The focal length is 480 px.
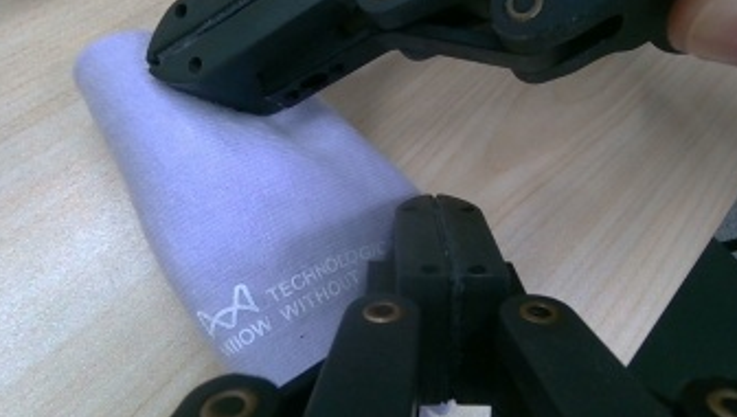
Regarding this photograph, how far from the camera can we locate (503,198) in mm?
142

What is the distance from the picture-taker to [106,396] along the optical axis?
105mm

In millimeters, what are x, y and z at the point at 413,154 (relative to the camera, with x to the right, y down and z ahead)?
(13, -15, 136)

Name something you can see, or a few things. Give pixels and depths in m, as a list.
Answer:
- small lilac cloth [242, 207]: 0.090 m

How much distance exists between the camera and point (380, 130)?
0.135 metres

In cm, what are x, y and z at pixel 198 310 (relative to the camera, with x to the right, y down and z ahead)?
(-3.1, 1.9, 8.8)

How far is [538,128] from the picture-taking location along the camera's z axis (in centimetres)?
15.1

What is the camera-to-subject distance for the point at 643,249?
0.153 m

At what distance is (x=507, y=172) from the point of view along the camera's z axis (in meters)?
0.144

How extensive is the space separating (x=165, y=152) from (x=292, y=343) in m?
0.043

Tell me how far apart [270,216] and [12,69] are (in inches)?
2.95

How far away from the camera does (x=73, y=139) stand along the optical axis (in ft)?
0.369

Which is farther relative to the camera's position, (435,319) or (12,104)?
(12,104)

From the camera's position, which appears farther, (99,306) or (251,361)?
(99,306)

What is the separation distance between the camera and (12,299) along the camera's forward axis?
0.340ft

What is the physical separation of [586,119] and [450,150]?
0.053 meters

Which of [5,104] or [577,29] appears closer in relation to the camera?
[577,29]
